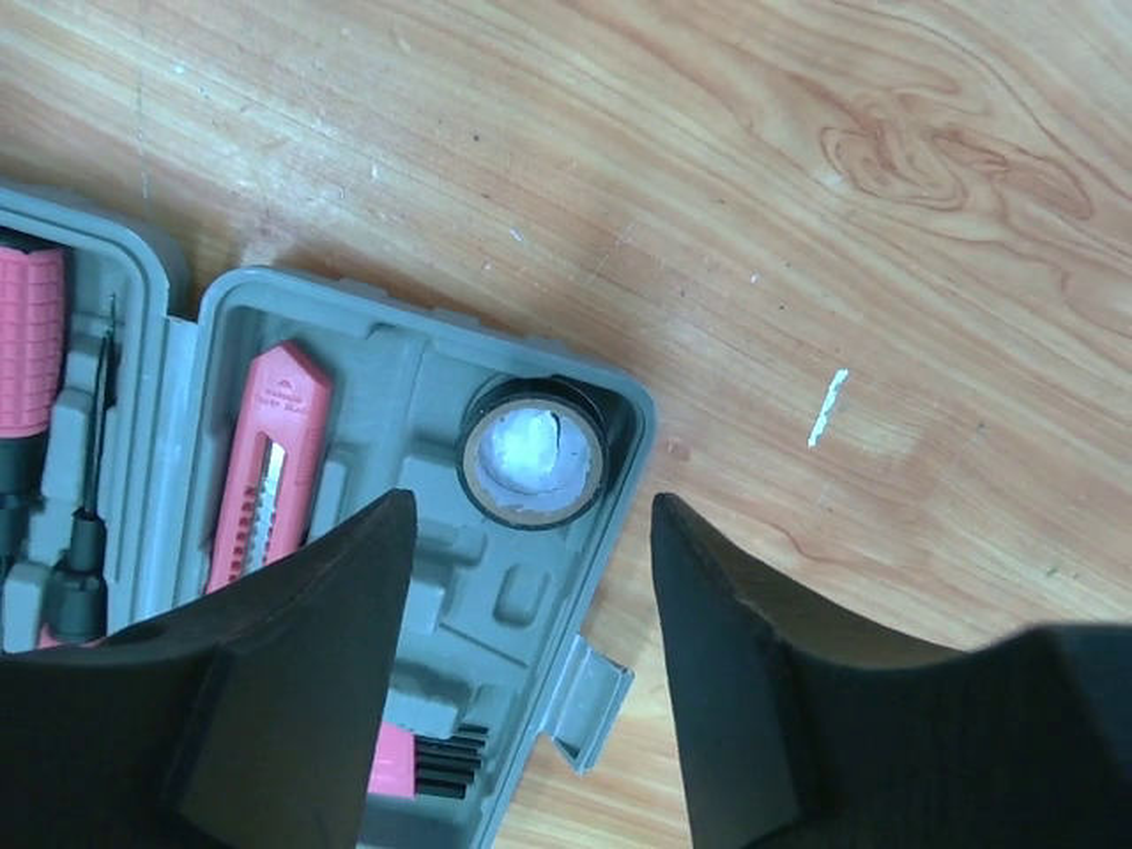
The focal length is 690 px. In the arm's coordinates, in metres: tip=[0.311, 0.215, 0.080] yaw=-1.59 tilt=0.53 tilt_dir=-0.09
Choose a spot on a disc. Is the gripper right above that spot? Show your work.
Disc: pixel (531, 451)
Where the gripper would land: (531, 434)
Error right in the picture: about 0.000 m
Error up in the picture: about -0.005 m
Picture right, in the arm's axes = (cos(yaw), sin(yaw)) = (cos(-1.59), sin(-1.59)) = (-0.019, -1.000)
Picture up, in the arm's axes = (-sin(yaw), cos(yaw)) = (1.000, -0.019)
Move = error right * picture right + error up * picture up = 0.000 * (-0.019, -1.000) + (-0.005) * (1.000, -0.019) = (-0.005, 0.000) m
Target = tip + move = (0.311, 0.215) + (-0.005, 0.000) = (0.306, 0.215) m
Distance to move = sqrt((-0.005)^2 + 0.000^2) = 0.005 m
Lined up (within 0.02 m)? 0.005 < 0.02, so yes
